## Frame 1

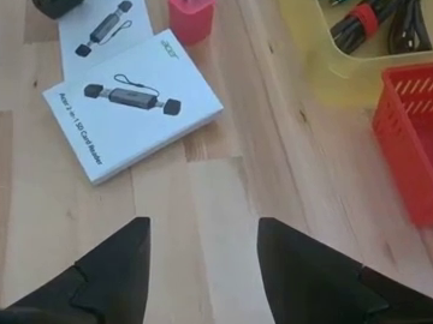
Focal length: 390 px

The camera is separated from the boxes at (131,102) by 29.7 cm.
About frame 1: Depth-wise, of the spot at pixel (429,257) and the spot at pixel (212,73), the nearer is the spot at pixel (429,257).
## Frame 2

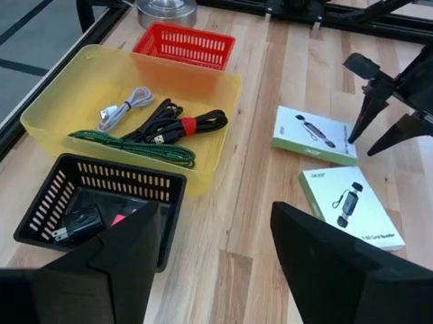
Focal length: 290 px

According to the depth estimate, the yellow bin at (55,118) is 39.9 cm from the camera.
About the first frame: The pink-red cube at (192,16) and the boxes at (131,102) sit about 9.6 cm from each other.
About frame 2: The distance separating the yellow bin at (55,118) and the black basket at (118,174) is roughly 15.1 cm.
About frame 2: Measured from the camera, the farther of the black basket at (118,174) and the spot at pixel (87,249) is the black basket at (118,174).
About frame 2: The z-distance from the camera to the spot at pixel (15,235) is 26.6 cm.
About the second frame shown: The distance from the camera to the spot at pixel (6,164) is 37.1 cm.
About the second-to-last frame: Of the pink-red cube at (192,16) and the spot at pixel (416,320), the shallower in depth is the spot at pixel (416,320).
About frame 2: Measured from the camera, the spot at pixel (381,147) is 42.2 cm away.
